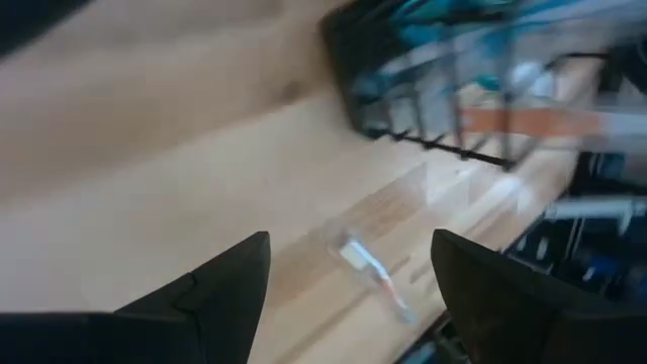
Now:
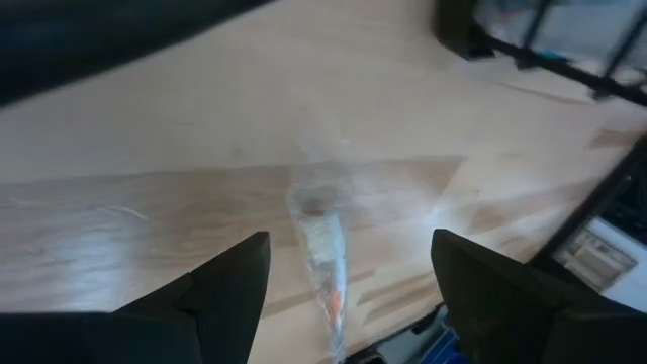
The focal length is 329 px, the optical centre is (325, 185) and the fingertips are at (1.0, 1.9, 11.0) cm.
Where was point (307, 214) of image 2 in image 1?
[338, 248]
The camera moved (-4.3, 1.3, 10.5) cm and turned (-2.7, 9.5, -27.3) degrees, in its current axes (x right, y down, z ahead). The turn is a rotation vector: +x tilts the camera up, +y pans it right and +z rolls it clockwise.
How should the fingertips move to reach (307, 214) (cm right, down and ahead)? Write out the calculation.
Same point in image 1: (338, 248)
Lens distortion: small
Without the rotation = (338, 248) rotated by (2.7, -9.5, 27.3) degrees = (258, 219)
Shift in x = 258 - 307 = -49 px
Pixels from centre = 258 - 325 = -67 px
Depth = (focal length * move right - pixels from centre * move ahead) / shift = (329 * (-4.3) - (-67) * 10.5) / (-49) = (-1414.7 - (-703.5)) / (-49) = -711.2 / (-49) = 14.5 cm
Right of the camera = (x - centre x) * depth / focal length = (307 - 325) * 14.5 / 329 = -0.8 cm
Down from the camera = (y - centre y) * depth / focal length = (214 - 185) * 14.5 / 329 = 1.3 cm
From the fingertips = (right, down, depth) - fingertips = (-0.8, 1.3, 14.5) - (1.0, 1.9, 11.0) = (-1.8, -0.6, 3.5) cm
Between the fingers? no
